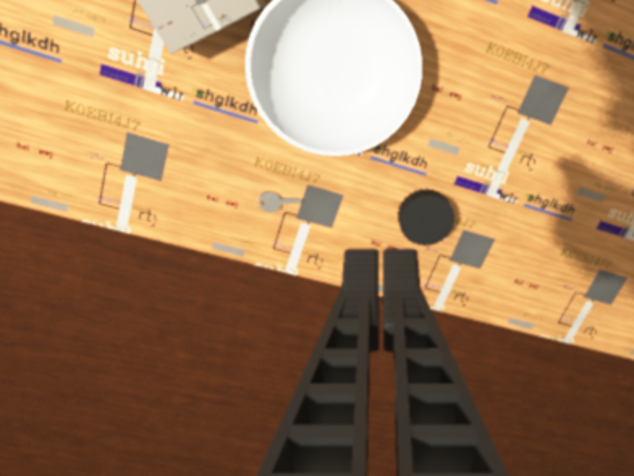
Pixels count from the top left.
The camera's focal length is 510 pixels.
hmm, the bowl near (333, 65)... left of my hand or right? Left.
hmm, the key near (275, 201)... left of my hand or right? Left.
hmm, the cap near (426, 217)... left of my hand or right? Right.
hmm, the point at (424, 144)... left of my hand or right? Right.
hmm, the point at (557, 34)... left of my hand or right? Right.
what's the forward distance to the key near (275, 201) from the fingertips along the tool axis 28.1 cm.
